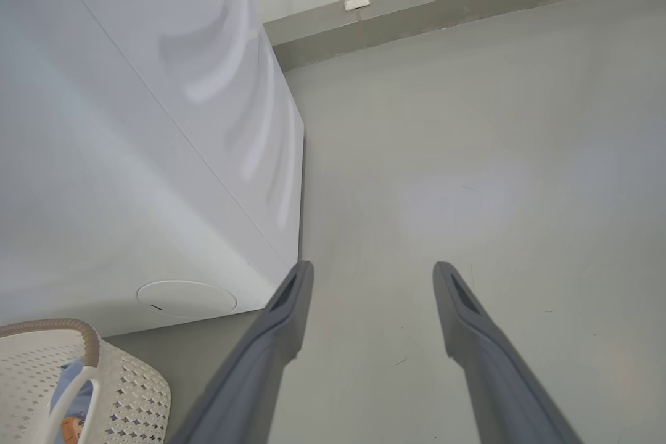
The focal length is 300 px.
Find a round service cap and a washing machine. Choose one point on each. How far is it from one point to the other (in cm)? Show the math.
Round service cap: pixel (186, 300), depth ≈ 34.8 cm
Washing machine: pixel (123, 155), depth ≈ 19.0 cm
Offset across the image ≈ 14.6 cm
Depth offset = 34.8 - 19.0 = 15.8 cm
Distance = √(offset across the image² + depth offset²) = √(14.6² + 15.8²) = 21.5 cm
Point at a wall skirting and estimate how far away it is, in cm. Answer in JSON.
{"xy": [401, 24], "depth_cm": 76.6}
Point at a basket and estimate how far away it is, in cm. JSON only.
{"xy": [129, 394], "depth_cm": 29.7}
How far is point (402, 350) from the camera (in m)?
0.340
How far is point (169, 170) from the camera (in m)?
0.218
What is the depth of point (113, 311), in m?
0.357
